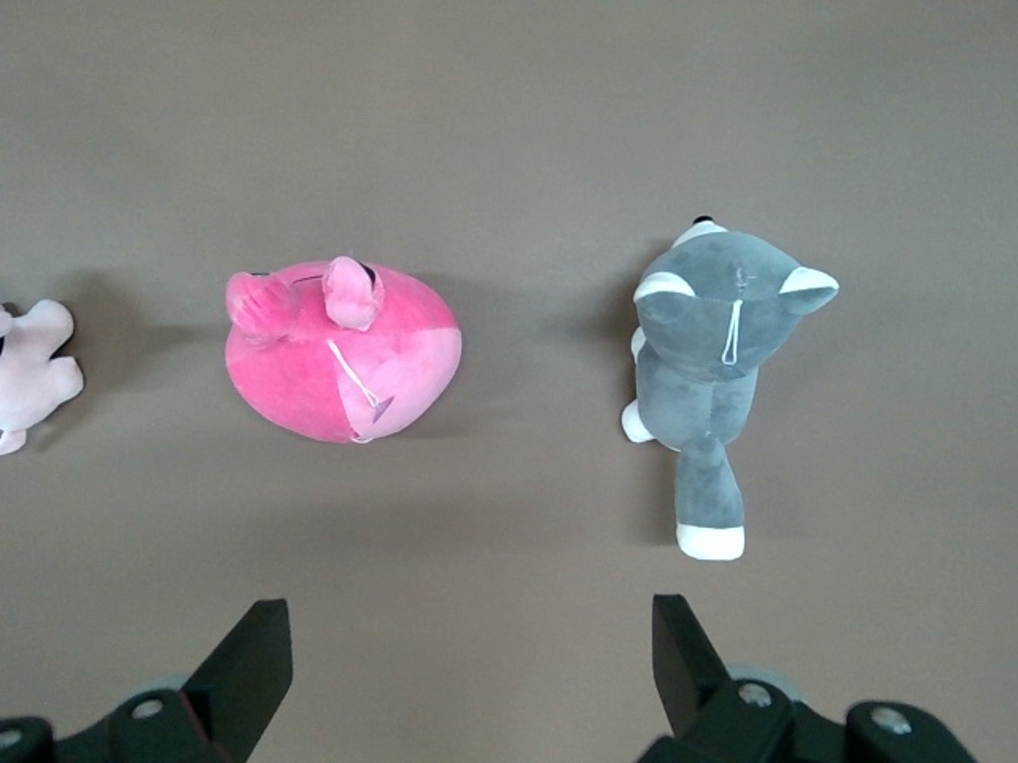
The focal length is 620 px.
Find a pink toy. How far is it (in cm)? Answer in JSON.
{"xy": [344, 352], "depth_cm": 43.1}
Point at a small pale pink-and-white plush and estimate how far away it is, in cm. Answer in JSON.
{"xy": [32, 374], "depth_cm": 54.5}
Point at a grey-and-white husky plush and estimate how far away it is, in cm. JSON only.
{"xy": [716, 342], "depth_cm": 43.6}
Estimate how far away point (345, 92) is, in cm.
56.8
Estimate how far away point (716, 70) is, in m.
0.56
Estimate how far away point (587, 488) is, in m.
0.59
